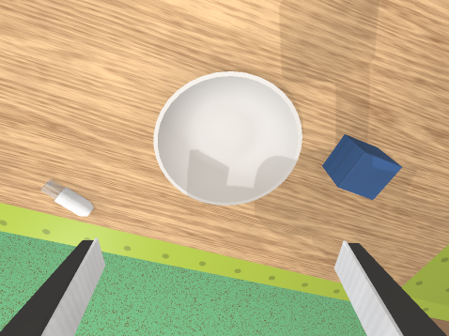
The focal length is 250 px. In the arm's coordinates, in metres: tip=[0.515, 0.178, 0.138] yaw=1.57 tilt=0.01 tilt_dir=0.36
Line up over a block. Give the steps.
Block: at (359, 167)
Spot straight below the gripper: (215, 125)
Offset right in the picture ~ 0.110 m
Offset up in the picture ~ -0.022 m
Picture right, in the arm's axes = (cos(yaw), sin(yaw)) = (cos(1.57), sin(1.57)) = (0.001, 1.000)
Picture up, in the arm's axes = (-sin(yaw), cos(yaw)) = (-1.000, 0.001)
Move = offset right * picture right + offset up * picture up = 0.110 * (0.001, 1.000) + (-0.022) * (-1.000, 0.001) = (0.022, 0.110) m
Goal = tip + move = (0.515, 0.178) + (0.022, 0.110) = (0.537, 0.288) m
Length of the move = sqrt(0.022**2 + 0.110**2) = 0.112 m
Already lined up (within 0.02 m)? 0.112 >= 0.02, so no
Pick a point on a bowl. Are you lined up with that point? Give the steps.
Bowl: at (227, 138)
Spot straight below the gripper: (215, 125)
Offset right in the picture ~ 0.010 m
Offset up in the picture ~ -0.012 m
Picture right, in the arm's axes = (cos(yaw), sin(yaw)) = (cos(1.57), sin(1.57)) = (0.001, 1.000)
Picture up, in the arm's axes = (-sin(yaw), cos(yaw)) = (-1.000, 0.001)
Move = offset right * picture right + offset up * picture up = 0.010 * (0.001, 1.000) + (-0.012) * (-1.000, 0.001) = (0.012, 0.010) m
Goal = tip + move = (0.515, 0.178) + (0.012, 0.010) = (0.527, 0.188) m
Length of the move = sqrt(0.012**2 + 0.010**2) = 0.016 m
Lined up (within 0.02 m)? 0.016 < 0.02, so yes
